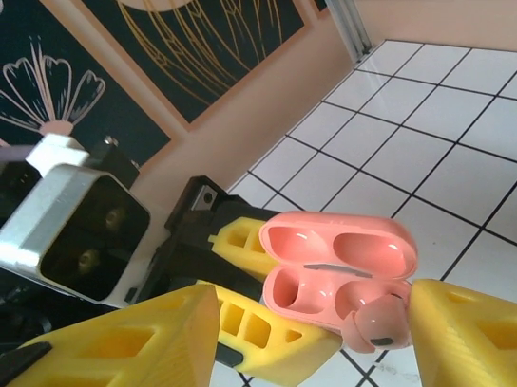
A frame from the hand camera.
Operator: Where does the case at x=337, y=264 sit laterally compared with the fingertips? Don't use digits.
Robot: Right by ten millimetres
Operator: What's the depth of the case at x=337, y=264 in this frame? Don't use digits.
Robot: One hundred thirty-four millimetres
